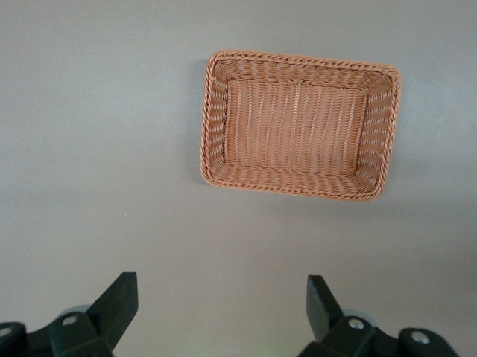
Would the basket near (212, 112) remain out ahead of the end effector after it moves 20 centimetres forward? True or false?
True.
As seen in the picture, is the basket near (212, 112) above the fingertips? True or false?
True.
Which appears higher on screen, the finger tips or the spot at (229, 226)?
The spot at (229, 226).
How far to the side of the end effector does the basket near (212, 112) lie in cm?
4.4 to the left
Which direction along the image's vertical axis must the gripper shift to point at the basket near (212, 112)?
up
